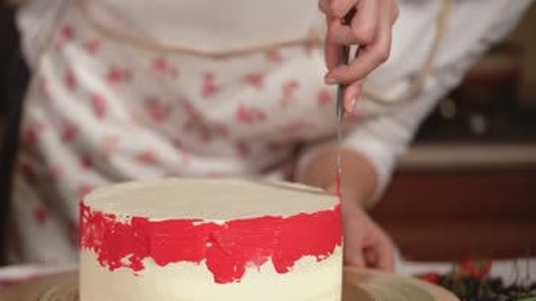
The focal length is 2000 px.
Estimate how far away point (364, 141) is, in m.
2.102
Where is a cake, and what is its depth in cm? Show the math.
Position in the image: (210, 253)
Edges: (83, 250), (341, 253)
Size in pixels = √((341 - 83)² + (253 - 250)²) = 258 px
Physical size ≈ 20.0 cm
Depth = focal length · physical size / size in pixels = 2000 · 20.0 / 258 = 155.0 cm
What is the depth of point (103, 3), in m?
2.176
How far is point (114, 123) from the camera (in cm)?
222.2
